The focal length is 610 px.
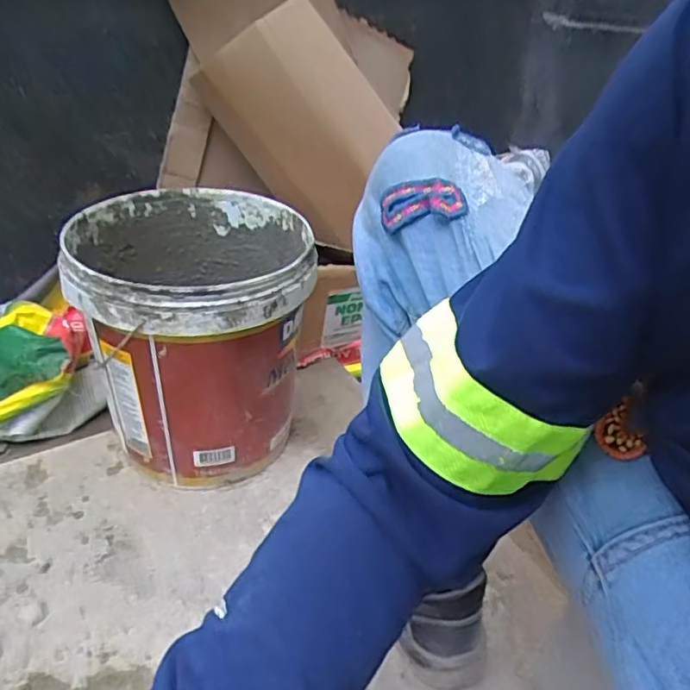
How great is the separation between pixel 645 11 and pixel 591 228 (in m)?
1.397

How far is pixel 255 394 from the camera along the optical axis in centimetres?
75.6

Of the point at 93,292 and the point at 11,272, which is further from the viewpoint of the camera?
the point at 11,272

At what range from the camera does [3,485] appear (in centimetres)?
79.1

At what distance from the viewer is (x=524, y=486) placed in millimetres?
309

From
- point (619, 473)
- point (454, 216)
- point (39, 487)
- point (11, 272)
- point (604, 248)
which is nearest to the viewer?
point (604, 248)

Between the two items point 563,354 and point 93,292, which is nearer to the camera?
point 563,354

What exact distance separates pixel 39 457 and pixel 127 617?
0.326 m

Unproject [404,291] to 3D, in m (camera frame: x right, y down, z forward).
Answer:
(0.047, -0.042, 0.477)

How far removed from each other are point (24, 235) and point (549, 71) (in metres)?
1.232

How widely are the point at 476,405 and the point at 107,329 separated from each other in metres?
0.510

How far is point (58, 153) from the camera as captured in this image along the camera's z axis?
98.5cm

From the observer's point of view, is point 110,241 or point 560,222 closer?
point 560,222

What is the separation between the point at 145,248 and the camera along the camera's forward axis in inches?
33.45

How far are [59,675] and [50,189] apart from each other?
2.410ft

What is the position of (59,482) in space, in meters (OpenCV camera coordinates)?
(-0.378, 0.182, 0.803)

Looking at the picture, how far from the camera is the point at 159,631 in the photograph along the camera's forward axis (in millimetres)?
602

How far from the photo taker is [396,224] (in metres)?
0.461

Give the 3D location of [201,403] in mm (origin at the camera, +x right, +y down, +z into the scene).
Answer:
(-174, 70, 733)

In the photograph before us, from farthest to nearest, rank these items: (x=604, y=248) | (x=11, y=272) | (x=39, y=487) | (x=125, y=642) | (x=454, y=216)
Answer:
1. (x=11, y=272)
2. (x=39, y=487)
3. (x=125, y=642)
4. (x=454, y=216)
5. (x=604, y=248)

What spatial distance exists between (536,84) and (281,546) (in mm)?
1486

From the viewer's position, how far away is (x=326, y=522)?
303 mm

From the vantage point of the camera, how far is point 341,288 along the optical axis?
1027mm
